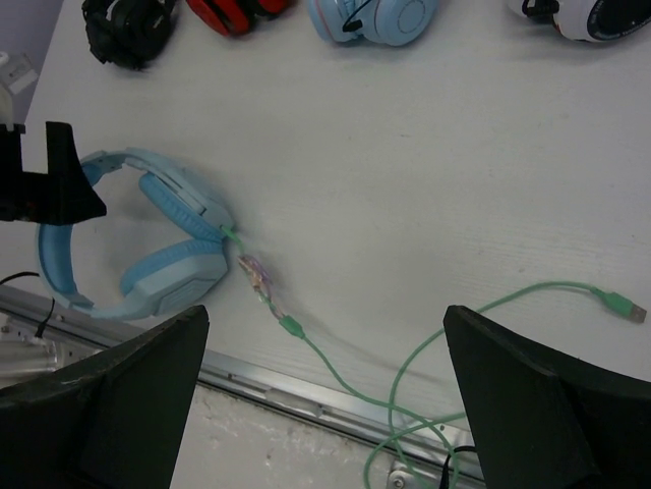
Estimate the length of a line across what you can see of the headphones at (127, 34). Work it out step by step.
True span: about 11.4 cm
Edges: (86, 34), (169, 34)
Span in pixels = 169 - 86 = 83 px
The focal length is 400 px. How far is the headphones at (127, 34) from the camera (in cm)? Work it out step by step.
Distance = focal length * true span / span in pixels = 400 * 11.4 / 83 = 54.9 cm
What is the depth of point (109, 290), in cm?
54.7
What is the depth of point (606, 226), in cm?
33.7
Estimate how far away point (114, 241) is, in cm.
56.1
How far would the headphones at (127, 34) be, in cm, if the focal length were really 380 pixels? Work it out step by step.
Distance = focal length * true span / span in pixels = 380 * 11.4 / 83 = 52.2 cm
